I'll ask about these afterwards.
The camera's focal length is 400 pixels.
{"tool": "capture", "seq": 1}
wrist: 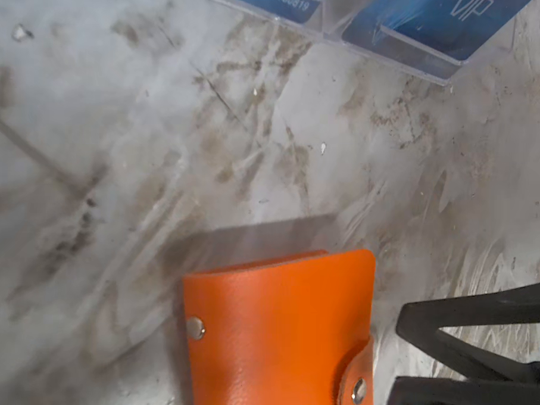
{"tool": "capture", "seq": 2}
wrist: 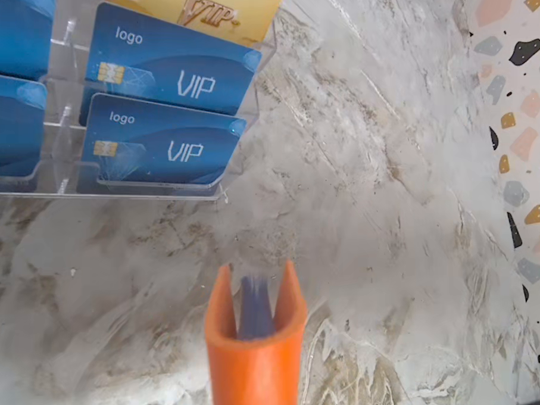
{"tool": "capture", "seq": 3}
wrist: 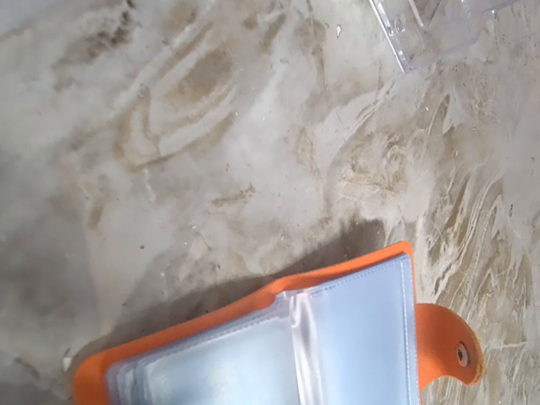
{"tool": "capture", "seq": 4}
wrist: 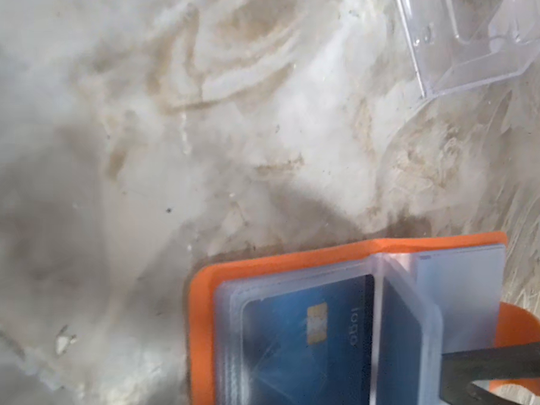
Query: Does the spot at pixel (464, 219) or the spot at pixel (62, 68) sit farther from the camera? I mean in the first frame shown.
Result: The spot at pixel (464, 219)
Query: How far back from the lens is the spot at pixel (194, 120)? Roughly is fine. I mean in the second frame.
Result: 9 inches
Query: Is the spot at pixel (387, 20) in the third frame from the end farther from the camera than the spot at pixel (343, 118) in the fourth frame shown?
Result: Yes
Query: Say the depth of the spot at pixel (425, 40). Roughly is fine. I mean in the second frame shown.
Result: 21 inches
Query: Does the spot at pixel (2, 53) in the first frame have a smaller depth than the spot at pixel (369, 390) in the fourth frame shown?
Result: Yes
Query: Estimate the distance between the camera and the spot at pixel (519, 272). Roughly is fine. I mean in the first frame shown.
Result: 12 inches
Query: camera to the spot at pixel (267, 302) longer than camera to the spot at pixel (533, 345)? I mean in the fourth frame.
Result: No
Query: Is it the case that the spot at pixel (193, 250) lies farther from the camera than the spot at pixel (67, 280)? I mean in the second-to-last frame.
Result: Yes
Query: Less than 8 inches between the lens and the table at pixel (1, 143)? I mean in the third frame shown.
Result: Yes
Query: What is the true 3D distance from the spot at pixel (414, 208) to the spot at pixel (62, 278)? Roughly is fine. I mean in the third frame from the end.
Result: 14 inches
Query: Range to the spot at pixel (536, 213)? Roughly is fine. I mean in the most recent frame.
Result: 10 inches
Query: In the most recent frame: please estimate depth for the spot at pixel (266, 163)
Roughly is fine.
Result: 4 inches
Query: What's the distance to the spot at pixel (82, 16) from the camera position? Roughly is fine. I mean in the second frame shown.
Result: 7 inches
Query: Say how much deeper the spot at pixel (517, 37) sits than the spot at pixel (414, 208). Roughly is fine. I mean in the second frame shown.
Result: 9 inches
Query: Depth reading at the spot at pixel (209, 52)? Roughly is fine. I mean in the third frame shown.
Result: 5 inches
